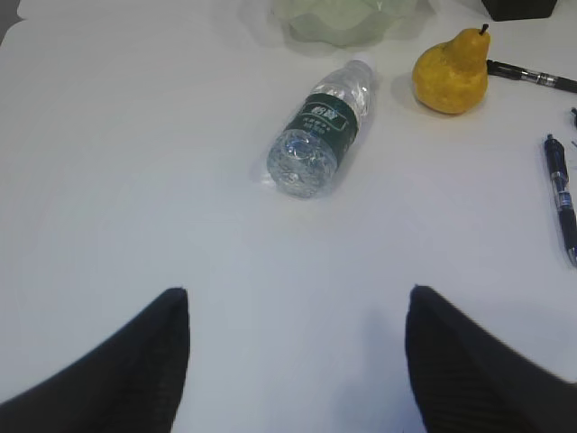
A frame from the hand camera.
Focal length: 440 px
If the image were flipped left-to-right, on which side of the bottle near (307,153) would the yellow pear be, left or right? Left.
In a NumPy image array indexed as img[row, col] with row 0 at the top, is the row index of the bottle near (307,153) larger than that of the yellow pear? Yes.
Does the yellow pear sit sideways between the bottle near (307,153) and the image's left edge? No.
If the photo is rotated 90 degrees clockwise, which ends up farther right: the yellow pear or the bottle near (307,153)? The yellow pear.
